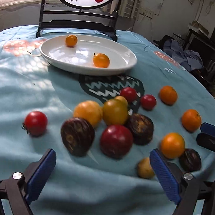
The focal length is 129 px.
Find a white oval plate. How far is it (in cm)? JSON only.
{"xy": [119, 50], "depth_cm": 36.9}
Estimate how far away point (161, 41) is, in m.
1.119
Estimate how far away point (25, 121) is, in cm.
13.4
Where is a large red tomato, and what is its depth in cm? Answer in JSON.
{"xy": [116, 141], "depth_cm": 13.5}
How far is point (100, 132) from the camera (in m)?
0.176
